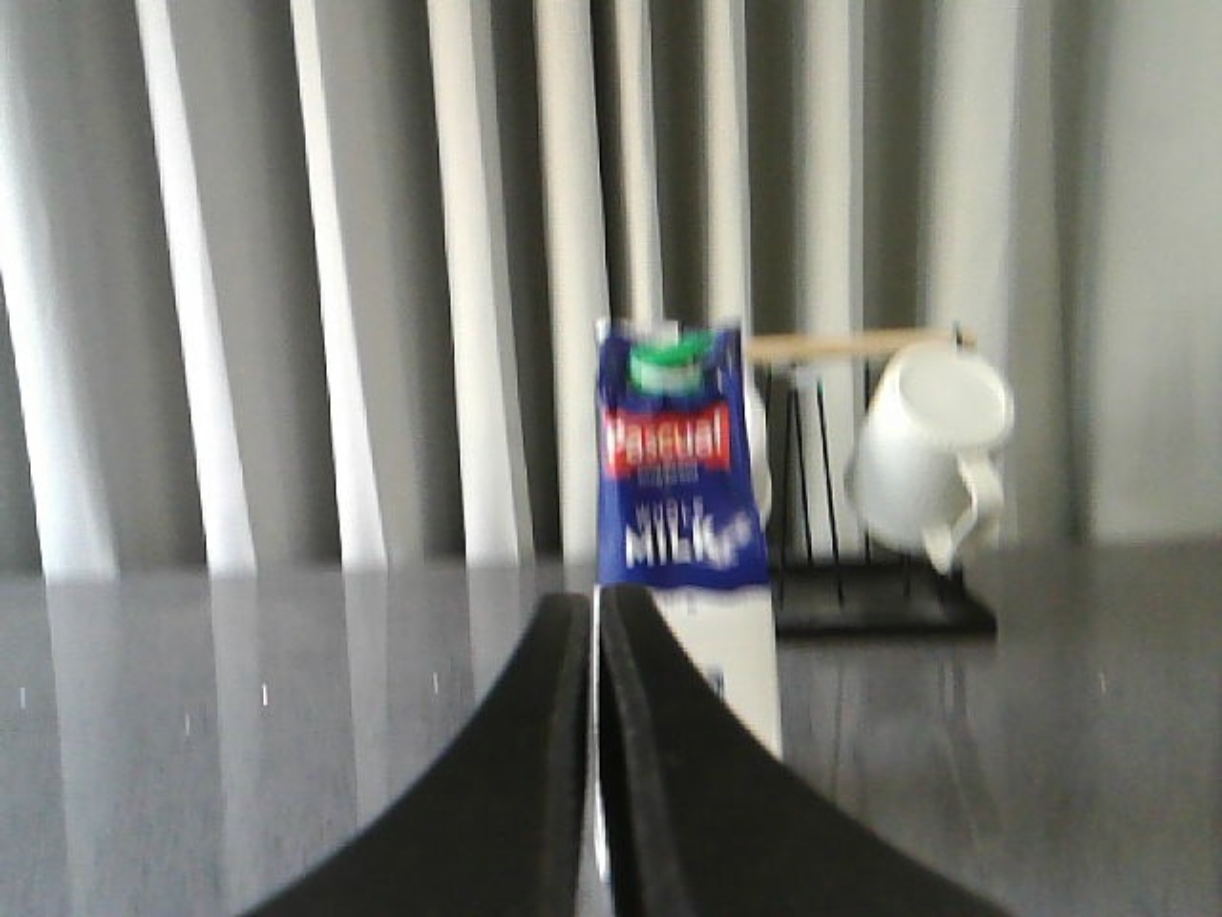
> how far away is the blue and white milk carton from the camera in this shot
13.8 inches
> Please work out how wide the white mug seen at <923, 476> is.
3.4 inches
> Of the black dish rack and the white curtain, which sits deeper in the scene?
The white curtain
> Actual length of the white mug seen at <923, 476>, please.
5.1 inches
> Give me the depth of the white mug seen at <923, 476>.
21.6 inches
